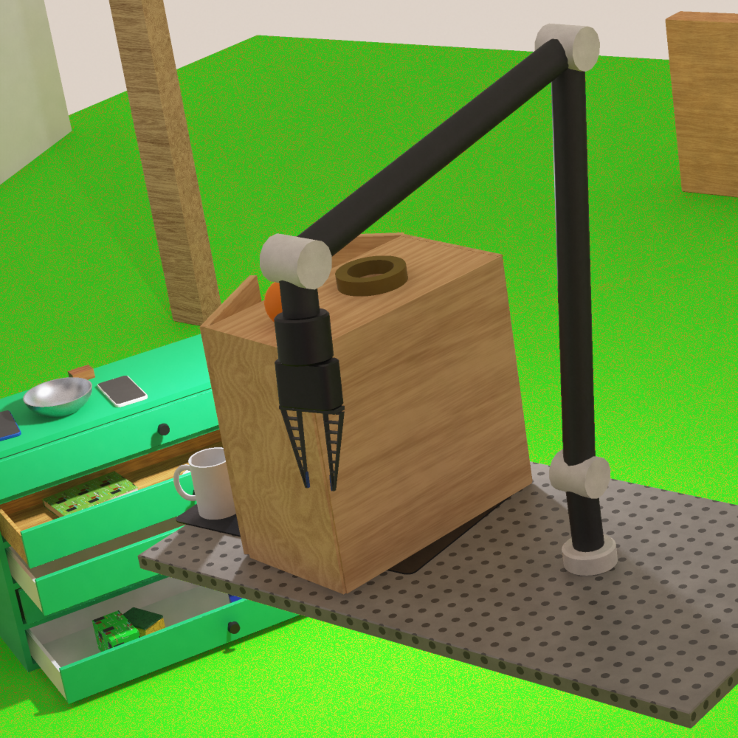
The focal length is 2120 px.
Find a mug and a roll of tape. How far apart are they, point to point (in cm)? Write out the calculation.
Mug: at (209, 484), depth ≈ 358.7 cm
Roll of tape: at (372, 284), depth ≈ 331.8 cm
Difference across the image ≈ 42.9 cm
Depth difference = 358.7 − 331.8 = 26.9 cm
Total distance = √(difference across the image² + depth difference²) = √(42.9² + 26.9²) = 50.6 cm
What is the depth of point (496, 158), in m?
7.55
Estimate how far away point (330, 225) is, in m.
2.73
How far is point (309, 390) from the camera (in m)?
2.74
